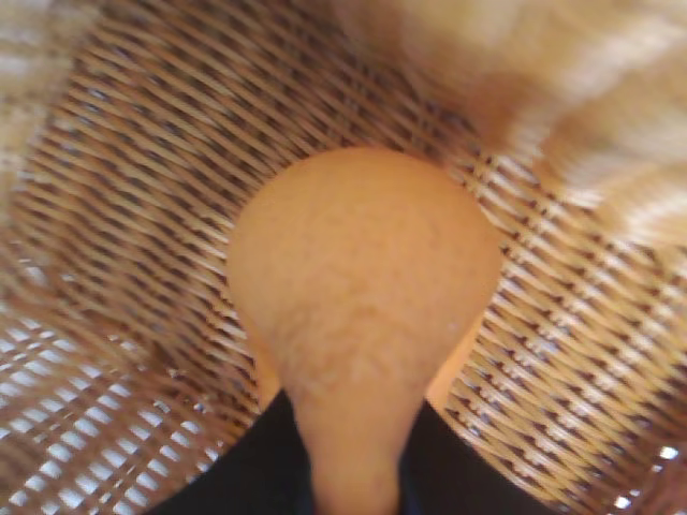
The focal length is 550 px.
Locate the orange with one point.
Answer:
[365, 290]

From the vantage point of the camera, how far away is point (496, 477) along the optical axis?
0.072 meters

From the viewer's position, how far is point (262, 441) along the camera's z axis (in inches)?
3.20

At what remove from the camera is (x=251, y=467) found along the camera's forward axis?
0.074m

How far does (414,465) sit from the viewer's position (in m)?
0.076

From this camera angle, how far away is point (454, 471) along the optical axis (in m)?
0.074

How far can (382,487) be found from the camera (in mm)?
81
